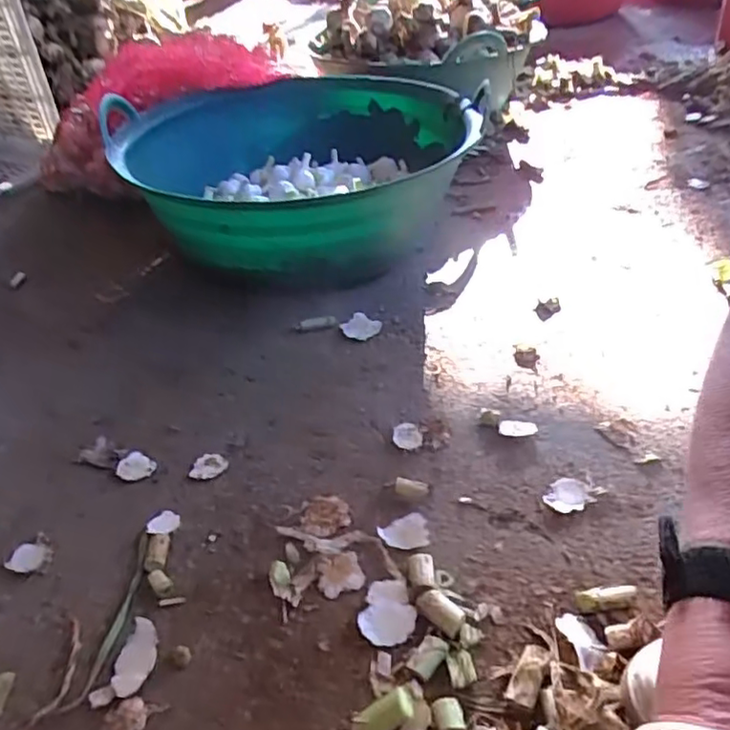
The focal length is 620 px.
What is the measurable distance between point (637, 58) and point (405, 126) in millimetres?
942

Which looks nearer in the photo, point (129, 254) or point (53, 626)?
point (53, 626)

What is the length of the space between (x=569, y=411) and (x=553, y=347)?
0.112 meters

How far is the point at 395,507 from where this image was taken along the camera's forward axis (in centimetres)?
58.2

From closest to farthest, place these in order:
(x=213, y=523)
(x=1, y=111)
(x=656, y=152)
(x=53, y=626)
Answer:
(x=53, y=626) → (x=213, y=523) → (x=656, y=152) → (x=1, y=111)

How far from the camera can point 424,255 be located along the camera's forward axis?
3.207ft

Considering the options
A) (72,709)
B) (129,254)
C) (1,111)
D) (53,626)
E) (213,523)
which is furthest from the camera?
(1,111)

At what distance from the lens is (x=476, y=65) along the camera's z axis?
115.3 centimetres

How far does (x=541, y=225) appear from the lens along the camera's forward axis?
1.005 meters

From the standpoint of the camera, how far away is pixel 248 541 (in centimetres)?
55.9

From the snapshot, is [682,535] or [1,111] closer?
[682,535]

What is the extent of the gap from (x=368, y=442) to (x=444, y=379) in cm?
13.7

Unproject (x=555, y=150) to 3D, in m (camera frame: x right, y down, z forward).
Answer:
(0.373, -0.420, 1.222)

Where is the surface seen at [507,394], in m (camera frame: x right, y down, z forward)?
(0.163, 0.033, 0.711)

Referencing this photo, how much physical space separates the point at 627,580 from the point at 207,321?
0.610 metres

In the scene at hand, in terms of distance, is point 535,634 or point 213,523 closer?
point 535,634

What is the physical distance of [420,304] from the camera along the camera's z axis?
2.828 feet

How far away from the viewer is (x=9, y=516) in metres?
0.594

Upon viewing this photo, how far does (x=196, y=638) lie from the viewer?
1.599 feet

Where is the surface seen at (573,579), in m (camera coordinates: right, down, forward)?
(0.172, 0.177, 0.514)

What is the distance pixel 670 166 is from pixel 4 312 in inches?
46.21

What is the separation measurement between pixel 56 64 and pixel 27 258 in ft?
2.673

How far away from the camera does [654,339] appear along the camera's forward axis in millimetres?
767
